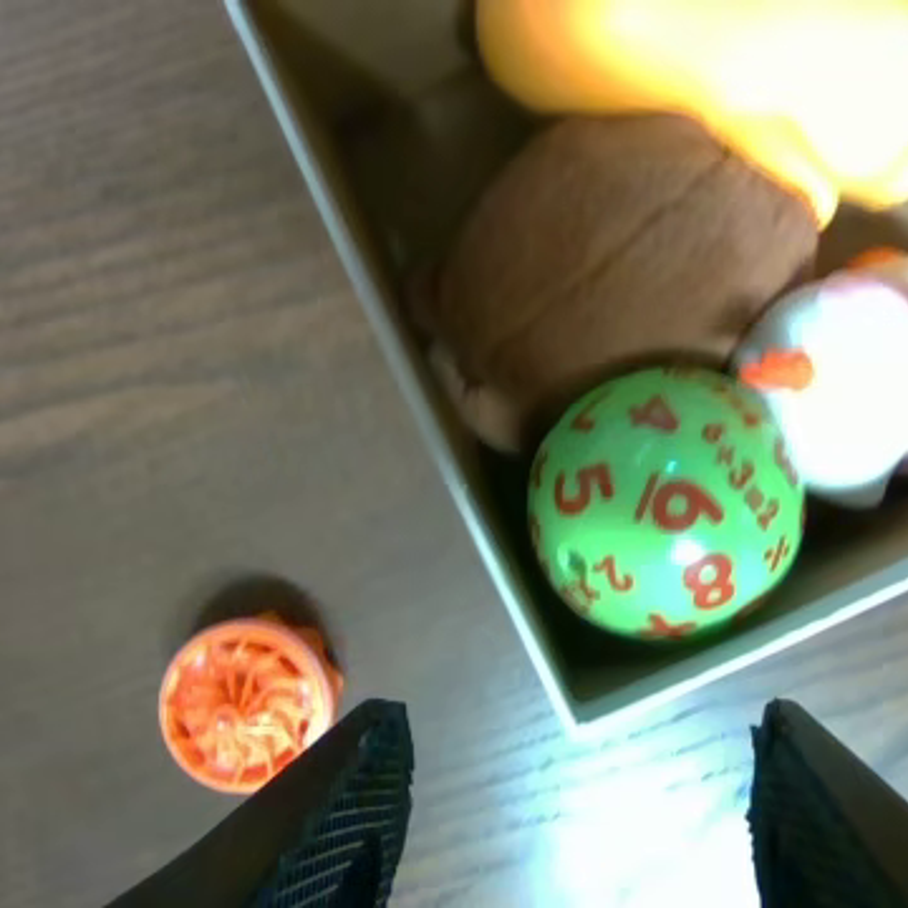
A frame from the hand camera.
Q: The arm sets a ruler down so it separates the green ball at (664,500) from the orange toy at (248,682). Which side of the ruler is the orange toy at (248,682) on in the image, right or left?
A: left
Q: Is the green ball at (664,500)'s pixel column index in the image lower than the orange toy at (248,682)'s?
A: no
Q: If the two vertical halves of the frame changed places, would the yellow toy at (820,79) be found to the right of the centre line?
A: no
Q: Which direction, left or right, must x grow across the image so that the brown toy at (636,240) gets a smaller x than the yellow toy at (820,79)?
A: right
